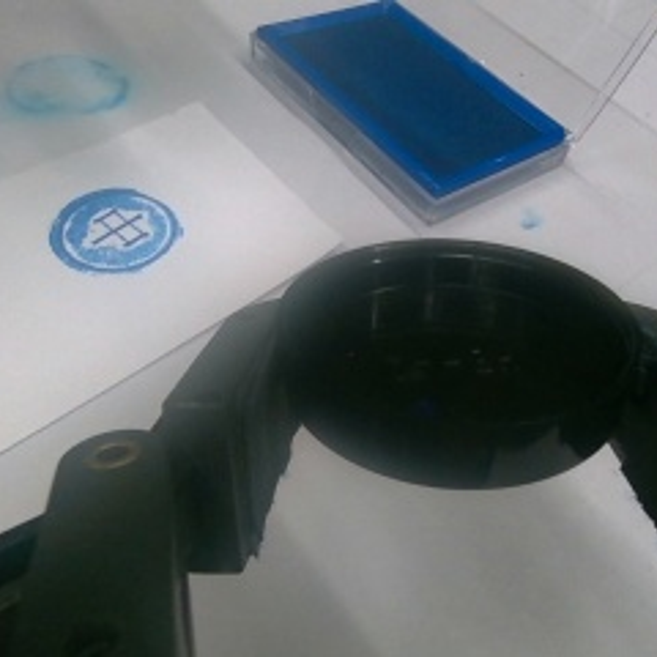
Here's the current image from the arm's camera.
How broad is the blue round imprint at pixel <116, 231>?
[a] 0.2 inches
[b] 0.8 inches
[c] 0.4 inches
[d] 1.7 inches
[d] 1.7 inches
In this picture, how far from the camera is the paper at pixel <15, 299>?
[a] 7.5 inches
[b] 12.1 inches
[a] 7.5 inches
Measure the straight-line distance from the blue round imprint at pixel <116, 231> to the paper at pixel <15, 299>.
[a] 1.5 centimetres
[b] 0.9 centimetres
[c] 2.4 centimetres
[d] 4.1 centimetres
[d] 4.1 centimetres
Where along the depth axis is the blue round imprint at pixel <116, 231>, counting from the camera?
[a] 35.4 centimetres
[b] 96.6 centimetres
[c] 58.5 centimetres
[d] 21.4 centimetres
[d] 21.4 centimetres
